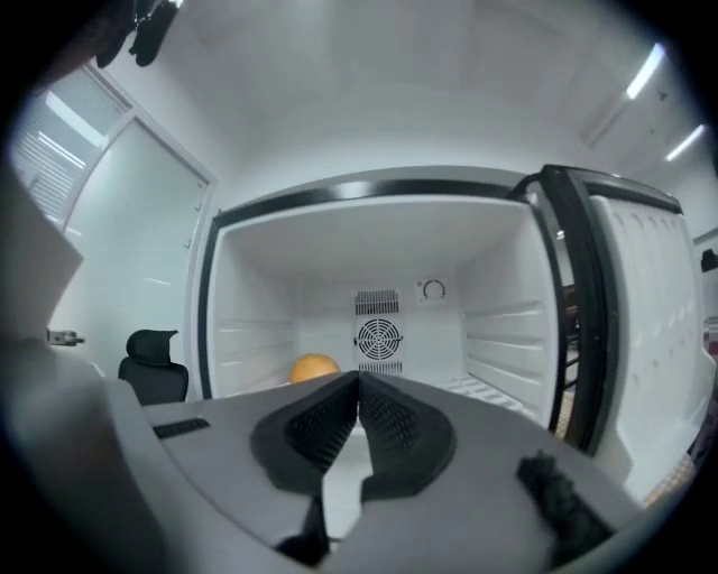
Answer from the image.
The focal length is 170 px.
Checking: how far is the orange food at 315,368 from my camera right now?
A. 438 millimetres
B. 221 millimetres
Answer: B. 221 millimetres
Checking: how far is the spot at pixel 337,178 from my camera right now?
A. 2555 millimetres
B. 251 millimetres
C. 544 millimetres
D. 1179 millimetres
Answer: D. 1179 millimetres
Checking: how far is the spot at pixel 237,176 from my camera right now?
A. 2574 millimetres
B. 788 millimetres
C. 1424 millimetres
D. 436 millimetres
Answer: C. 1424 millimetres
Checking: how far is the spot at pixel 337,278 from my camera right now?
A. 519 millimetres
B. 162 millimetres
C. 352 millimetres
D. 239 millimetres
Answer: C. 352 millimetres
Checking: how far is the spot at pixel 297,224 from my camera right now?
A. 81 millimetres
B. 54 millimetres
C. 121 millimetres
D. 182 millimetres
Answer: D. 182 millimetres
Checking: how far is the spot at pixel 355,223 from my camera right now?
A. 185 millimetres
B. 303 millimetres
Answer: A. 185 millimetres
